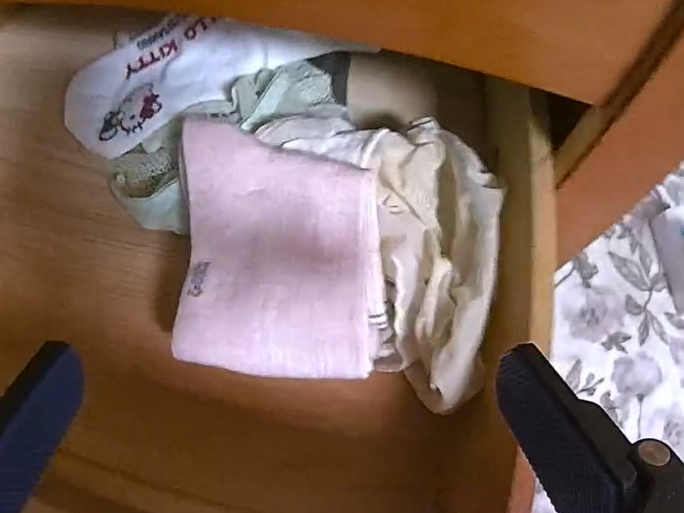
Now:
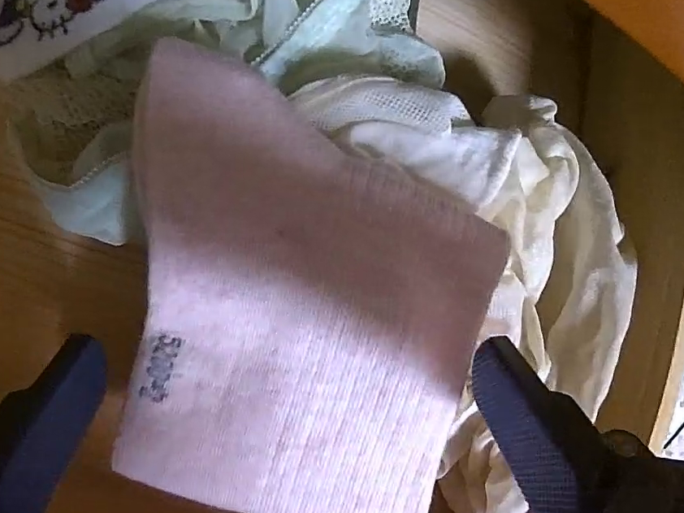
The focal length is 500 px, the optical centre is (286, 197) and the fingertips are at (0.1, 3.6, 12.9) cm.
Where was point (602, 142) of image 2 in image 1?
[492, 140]
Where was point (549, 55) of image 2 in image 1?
[454, 105]
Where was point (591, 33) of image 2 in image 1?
[485, 89]
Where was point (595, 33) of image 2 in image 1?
[486, 88]
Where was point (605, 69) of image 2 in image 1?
[493, 105]
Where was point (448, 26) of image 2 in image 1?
[372, 99]
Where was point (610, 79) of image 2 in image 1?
[495, 109]
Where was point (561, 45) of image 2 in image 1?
[466, 99]
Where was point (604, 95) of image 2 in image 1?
[494, 118]
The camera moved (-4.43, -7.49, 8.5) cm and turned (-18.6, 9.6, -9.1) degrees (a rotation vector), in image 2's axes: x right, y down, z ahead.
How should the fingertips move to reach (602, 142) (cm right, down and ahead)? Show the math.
In image 1: (492, 140)
Lens distortion: too large to triangulate
Estimated depth ≈ 15.9 cm
Right of the camera ≈ 11.8 cm
Down from the camera ≈ -2.0 cm
Offset = (right, down, depth) − fingertips = (11.8, -2.0, 15.9) − (0.1, 3.6, 12.9) = (11.7, -5.6, 3.0) cm
Between the fingers? no
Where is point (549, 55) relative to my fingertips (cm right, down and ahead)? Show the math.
In image 1: (454, 105)
Lens distortion: too large to triangulate
Estimated depth ≈ 16.5 cm
Right of the camera ≈ 10.0 cm
Down from the camera ≈ -5.4 cm
Offset = (right, down, depth) − fingertips = (10.0, -5.4, 16.5) − (0.1, 3.6, 12.9) = (9.9, -9.0, 3.6) cm
Between the fingers? no
